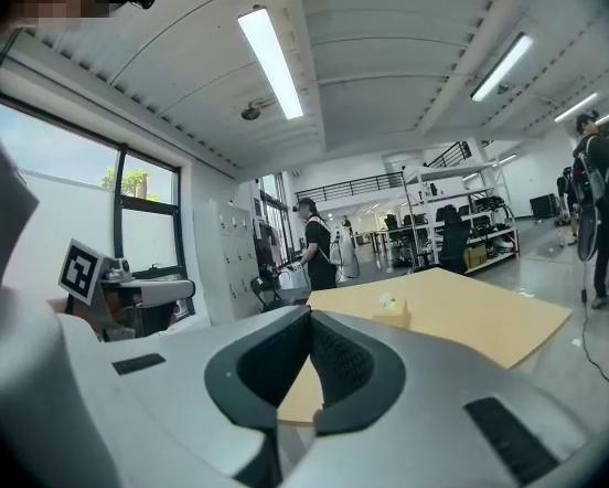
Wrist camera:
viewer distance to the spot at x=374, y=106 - 1.8 m
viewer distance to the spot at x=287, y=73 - 0.9 m
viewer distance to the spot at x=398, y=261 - 2.9 m
